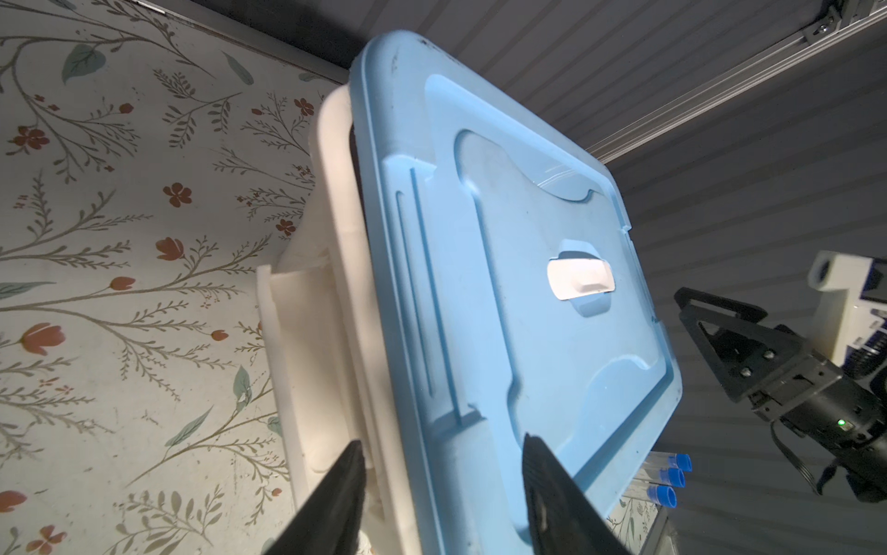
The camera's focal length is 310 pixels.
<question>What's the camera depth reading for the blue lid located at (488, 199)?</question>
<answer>approx. 161 mm</answer>
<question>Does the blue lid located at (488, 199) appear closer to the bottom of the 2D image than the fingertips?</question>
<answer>no</answer>
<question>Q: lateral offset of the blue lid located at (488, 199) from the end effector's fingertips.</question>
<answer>right: 25 mm</answer>
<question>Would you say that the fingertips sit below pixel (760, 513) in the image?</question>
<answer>no</answer>
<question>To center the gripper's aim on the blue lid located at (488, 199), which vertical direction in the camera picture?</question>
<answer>up</answer>
